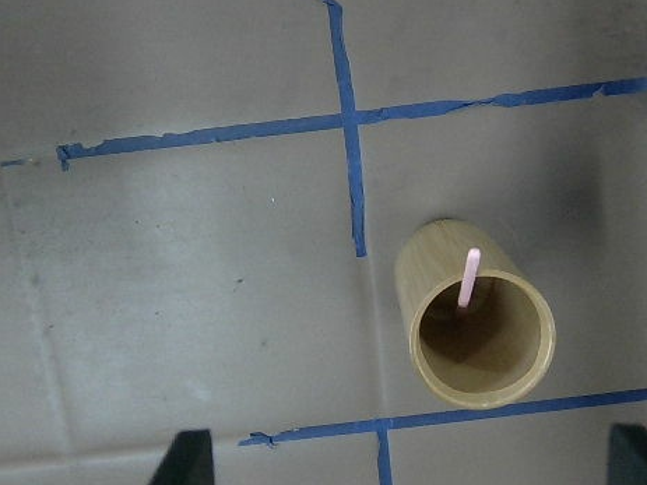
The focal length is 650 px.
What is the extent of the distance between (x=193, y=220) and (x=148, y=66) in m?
0.112

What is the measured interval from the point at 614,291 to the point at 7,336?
45.9cm

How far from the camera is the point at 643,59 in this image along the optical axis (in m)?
0.431

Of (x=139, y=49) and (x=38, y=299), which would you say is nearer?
(x=139, y=49)

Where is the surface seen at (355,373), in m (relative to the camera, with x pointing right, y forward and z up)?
(0.025, 0.504, -0.101)

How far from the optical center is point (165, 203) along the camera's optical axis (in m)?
0.473

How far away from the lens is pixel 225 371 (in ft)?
1.666

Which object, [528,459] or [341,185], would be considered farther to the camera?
[528,459]

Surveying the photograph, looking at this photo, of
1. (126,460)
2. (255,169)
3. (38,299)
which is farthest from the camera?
(126,460)

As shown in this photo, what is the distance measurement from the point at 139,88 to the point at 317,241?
165mm

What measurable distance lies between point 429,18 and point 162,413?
1.173ft

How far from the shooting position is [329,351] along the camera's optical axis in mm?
500

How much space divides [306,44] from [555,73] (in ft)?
0.572

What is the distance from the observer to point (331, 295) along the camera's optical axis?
1.599 ft

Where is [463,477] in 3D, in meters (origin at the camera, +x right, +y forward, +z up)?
(0.113, 0.525, -0.188)

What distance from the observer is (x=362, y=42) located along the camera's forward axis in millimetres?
436

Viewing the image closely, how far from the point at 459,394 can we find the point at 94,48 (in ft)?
1.084

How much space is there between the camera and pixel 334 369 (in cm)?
50.4

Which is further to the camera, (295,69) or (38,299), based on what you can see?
(38,299)

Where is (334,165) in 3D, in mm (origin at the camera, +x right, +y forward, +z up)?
(8, 460, 55)

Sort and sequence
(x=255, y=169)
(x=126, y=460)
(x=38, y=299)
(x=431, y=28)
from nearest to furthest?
(x=431, y=28), (x=255, y=169), (x=38, y=299), (x=126, y=460)

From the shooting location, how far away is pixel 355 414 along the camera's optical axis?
1.684 feet

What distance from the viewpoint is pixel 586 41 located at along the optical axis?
16.89 inches
